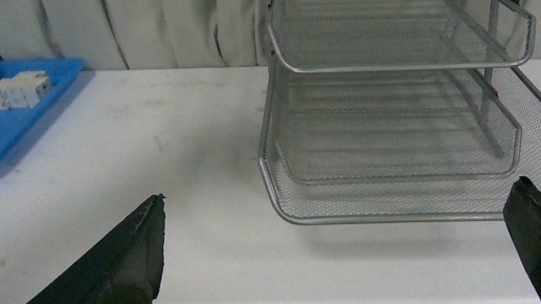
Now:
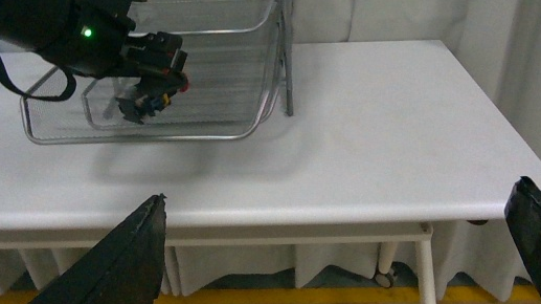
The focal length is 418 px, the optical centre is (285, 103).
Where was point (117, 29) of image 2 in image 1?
moved
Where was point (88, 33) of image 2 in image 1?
moved
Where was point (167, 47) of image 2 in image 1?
moved
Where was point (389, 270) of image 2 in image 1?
hidden
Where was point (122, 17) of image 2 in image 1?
moved
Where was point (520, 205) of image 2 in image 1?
on the gripper
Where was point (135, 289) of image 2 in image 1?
on the gripper
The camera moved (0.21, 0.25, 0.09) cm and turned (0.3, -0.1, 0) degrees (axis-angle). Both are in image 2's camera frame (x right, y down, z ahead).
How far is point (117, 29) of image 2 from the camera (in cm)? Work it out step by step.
Match in image 1: it moved, so can't triangulate
Depth ≈ 34.9 cm
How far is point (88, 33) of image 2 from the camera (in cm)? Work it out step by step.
Match in image 1: it moved, so can't triangulate
Depth ≈ 32.4 cm
